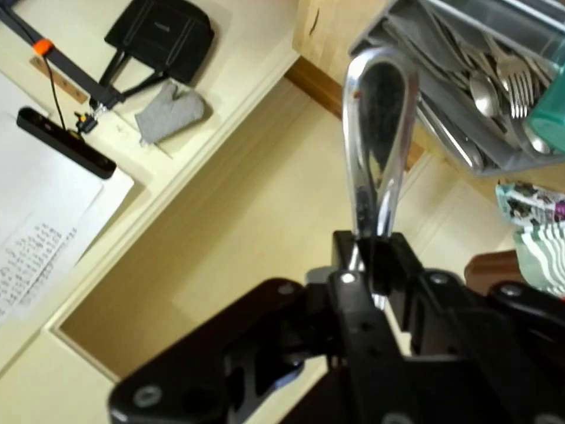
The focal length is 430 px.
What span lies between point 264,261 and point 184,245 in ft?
1.923

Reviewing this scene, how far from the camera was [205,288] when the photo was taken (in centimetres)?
305.0

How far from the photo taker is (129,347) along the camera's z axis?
2915 mm

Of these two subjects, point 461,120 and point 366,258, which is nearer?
point 366,258

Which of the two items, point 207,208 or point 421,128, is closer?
point 421,128

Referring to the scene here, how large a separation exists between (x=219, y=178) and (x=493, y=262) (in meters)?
2.641

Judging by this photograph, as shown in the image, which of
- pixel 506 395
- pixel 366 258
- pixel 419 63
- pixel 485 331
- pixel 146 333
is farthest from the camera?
pixel 146 333

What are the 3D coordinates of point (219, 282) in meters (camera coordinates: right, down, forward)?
(-0.445, 0.505, 3.070)

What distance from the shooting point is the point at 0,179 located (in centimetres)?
123.6

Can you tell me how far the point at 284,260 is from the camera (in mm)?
3162

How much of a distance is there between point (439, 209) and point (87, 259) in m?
1.538

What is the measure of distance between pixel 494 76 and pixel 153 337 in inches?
112.04

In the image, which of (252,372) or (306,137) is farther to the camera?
(306,137)

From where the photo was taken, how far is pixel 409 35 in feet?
1.875

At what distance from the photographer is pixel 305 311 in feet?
0.392

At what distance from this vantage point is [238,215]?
10.519 feet

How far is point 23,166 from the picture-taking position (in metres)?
1.246

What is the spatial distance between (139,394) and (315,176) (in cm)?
322.5

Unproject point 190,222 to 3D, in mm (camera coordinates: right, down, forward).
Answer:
(-668, 80, 3159)

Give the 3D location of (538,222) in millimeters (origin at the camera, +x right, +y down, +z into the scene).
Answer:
(435, 18, 728)

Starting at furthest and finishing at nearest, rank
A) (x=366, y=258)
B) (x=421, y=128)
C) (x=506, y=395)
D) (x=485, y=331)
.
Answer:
1. (x=421, y=128)
2. (x=366, y=258)
3. (x=485, y=331)
4. (x=506, y=395)

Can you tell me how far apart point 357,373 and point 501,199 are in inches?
29.89

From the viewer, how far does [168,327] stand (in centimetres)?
296.4
